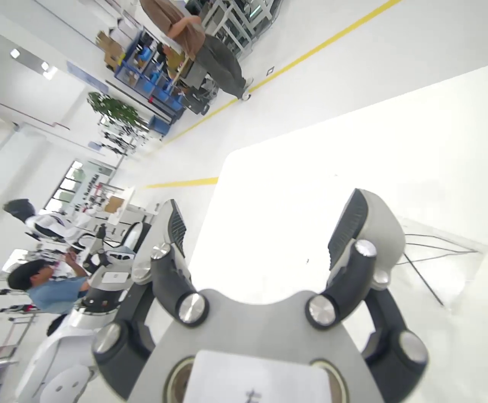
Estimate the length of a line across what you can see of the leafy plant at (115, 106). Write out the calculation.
True size ≈ 63.9 cm
Endpoints: (110, 120), (118, 99)
Size in the image = √((118 − 110)² + (120 − 99)²) = 22 px
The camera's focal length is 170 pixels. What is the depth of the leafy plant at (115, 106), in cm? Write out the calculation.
Distance from the camera = focal length × true size ÷ size in the image = 170 × 63.9 ÷ 22 = 493.8 cm
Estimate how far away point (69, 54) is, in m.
3.518
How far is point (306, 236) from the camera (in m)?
0.390
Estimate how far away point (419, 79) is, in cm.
104.4
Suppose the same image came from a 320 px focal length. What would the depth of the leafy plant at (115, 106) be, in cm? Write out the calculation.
Distance from the camera = focal length × true size ÷ size in the image = 320 × 63.9 ÷ 22 = 929.5 cm
